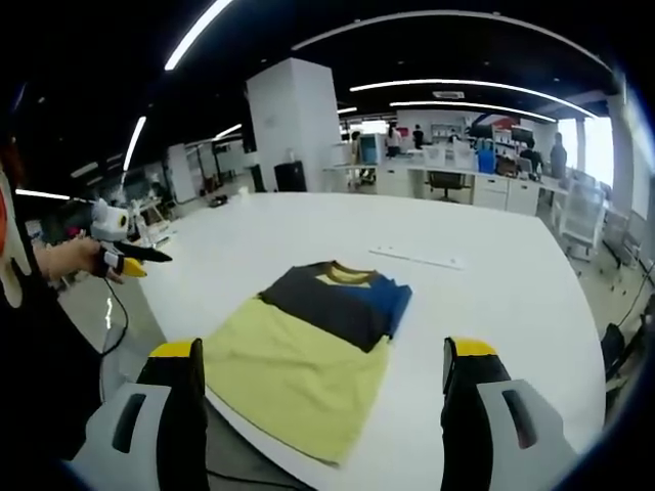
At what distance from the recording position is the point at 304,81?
250.5 centimetres

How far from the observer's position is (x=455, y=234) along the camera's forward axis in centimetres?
66.5

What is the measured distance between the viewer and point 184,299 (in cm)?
54.3

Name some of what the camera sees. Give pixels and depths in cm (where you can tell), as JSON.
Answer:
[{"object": "T-shirt", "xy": [313, 338], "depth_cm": 38.3}, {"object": "thin pale strip", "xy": [419, 258], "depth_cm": 58.0}, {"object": "white pillar", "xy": [297, 123], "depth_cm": 268.6}, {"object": "table", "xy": [513, 297]}]

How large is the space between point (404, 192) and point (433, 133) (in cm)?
520.7

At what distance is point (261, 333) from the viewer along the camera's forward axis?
40.5cm

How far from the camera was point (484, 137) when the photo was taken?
13.390 feet

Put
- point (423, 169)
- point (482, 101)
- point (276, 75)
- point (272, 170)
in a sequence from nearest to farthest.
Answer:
point (423, 169) → point (276, 75) → point (272, 170) → point (482, 101)

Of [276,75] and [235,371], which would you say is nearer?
[235,371]

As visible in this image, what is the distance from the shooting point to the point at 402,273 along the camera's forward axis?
1.733 ft

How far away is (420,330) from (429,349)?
0.154 ft

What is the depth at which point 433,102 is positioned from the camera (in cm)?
486.8

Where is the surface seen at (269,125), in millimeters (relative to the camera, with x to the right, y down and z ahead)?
(-836, -1886, 2933)

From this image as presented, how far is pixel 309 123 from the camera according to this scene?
278.4cm

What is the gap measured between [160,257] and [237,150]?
6176 millimetres

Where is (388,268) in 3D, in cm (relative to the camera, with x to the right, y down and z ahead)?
(17.4, 5.9, 56.2)

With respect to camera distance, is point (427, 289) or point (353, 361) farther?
point (427, 289)

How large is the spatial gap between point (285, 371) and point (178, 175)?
647.2cm
